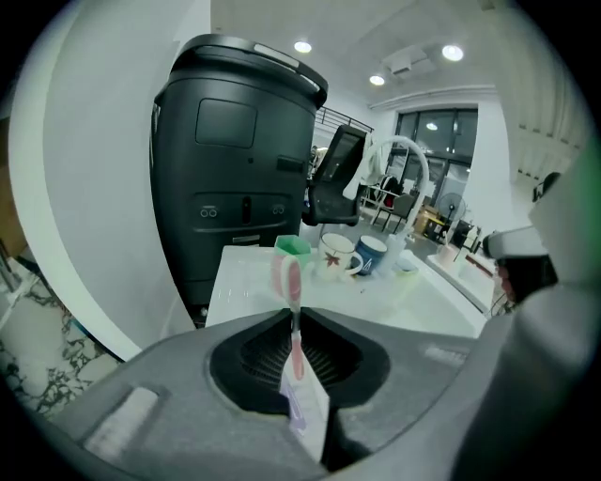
### Is the green cup at x=292, y=245 less than 70 cm out from the lens?
yep

### Is the spot at x=371, y=197 less than 200 cm out from the lens?
nope

### Is the spot at x=339, y=115 less than 230 cm out from the lens?
nope

### Is the spot at x=271, y=304 less than 10 cm out from the lens?
nope

### Is the spot at x=360, y=277 less than 20 cm out from the lens?
nope

### Is the spot at x=177, y=287 less than 18 cm out from the lens?
nope

